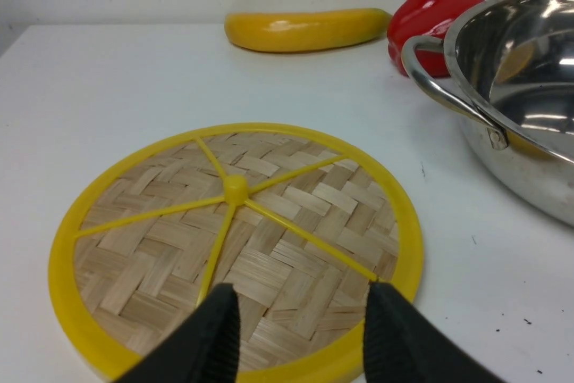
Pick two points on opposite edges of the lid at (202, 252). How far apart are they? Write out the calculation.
Physical size ~ 21.3 cm
Opposite edges: (52, 252), (422, 252)
Size in the image = 422 - 52 = 370 px
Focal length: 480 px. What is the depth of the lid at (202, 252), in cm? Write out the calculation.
Depth = focal length * physical size / size in the image = 480 * 21.3 / 370 = 27.6 cm
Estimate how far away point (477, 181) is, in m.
0.347
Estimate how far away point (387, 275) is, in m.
0.264
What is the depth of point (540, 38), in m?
0.407
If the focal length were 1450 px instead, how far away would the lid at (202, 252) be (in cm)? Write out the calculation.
Depth = focal length * physical size / size in the image = 1450 * 21.3 / 370 = 83.5 cm
